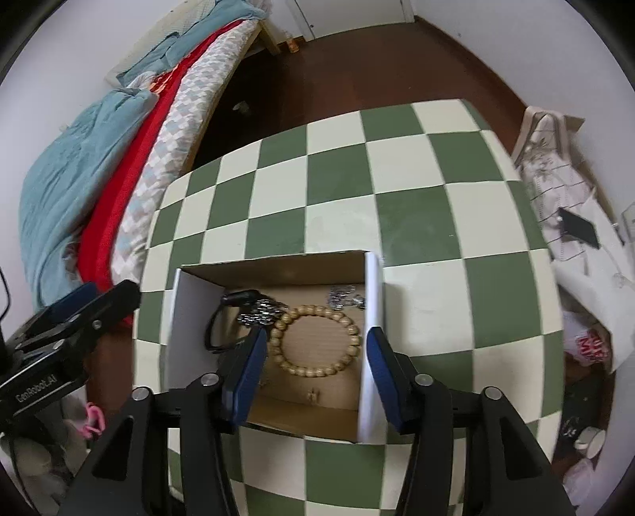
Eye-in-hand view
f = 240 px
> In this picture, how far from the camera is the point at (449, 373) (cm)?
Estimated at 16.9 cm.
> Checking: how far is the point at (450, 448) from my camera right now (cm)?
Somewhere near 4.1 cm.
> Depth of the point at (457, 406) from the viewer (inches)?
Estimated at 2.3 in.
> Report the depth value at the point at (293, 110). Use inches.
I'd estimate 40.7 in.
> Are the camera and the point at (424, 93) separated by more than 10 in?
Yes.
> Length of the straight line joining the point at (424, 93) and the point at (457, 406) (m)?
roughly 1.209 m
